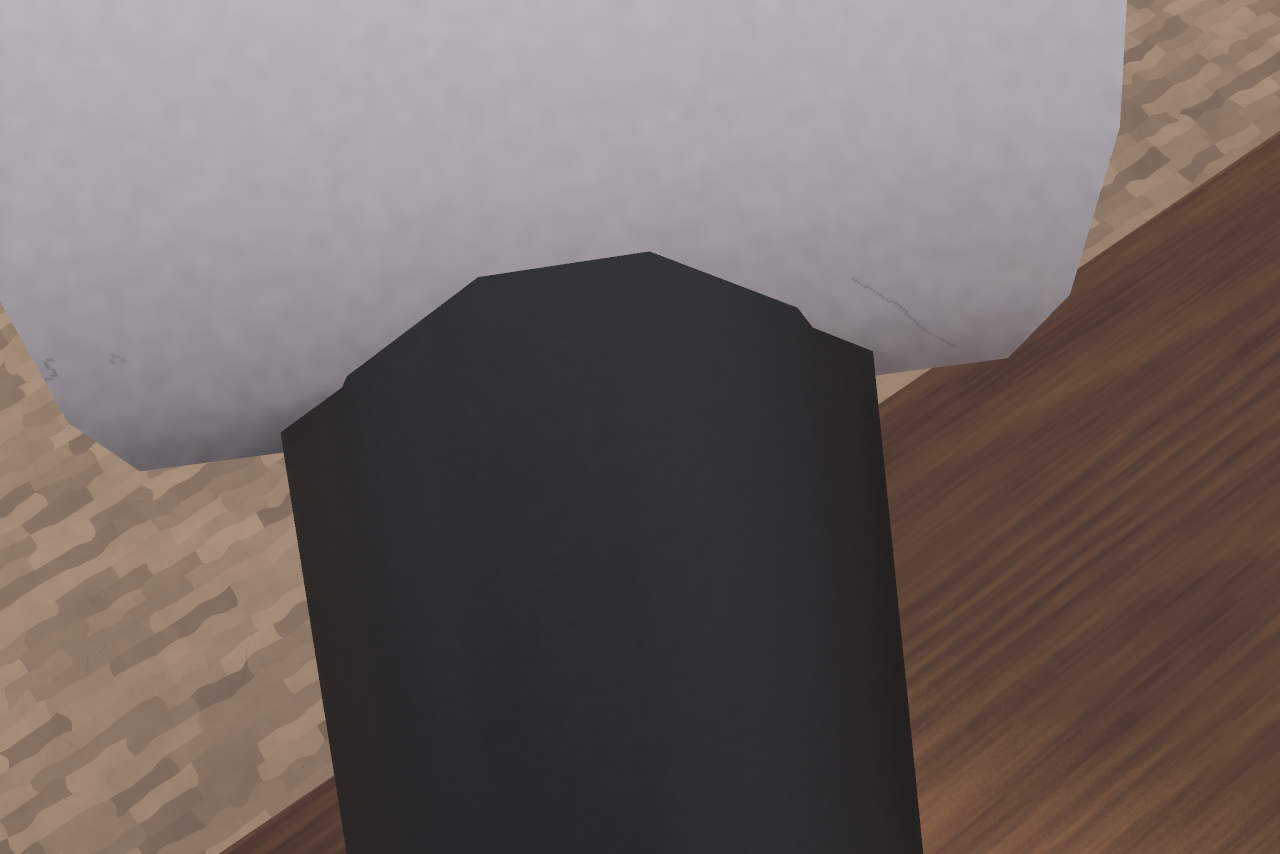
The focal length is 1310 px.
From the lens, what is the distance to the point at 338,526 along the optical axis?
11.6cm

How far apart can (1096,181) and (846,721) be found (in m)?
0.051

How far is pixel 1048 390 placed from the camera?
0.402 m

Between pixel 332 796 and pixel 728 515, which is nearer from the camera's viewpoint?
pixel 728 515

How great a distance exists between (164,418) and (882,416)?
30.8 cm

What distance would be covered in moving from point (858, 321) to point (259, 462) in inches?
47.10

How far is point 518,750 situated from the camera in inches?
4.31

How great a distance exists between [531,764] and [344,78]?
5.7 cm

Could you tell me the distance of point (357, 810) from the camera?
12.3 cm

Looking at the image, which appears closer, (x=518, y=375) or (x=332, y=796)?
(x=518, y=375)

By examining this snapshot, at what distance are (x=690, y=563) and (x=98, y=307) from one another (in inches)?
2.00

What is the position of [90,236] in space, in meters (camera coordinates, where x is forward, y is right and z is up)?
(0.096, -0.040, 0.014)

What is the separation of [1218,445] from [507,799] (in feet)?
1.110

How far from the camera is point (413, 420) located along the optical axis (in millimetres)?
108

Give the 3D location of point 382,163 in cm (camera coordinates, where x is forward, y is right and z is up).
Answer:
(9.6, -1.9, 1.9)

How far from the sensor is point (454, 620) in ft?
0.360

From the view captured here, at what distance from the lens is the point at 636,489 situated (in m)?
0.106

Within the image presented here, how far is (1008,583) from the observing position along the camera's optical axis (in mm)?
371

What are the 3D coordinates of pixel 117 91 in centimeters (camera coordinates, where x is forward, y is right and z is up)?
(9.2, -3.7, 2.4)

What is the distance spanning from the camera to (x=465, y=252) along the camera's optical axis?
0.102 m

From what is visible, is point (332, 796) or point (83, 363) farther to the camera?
point (332, 796)
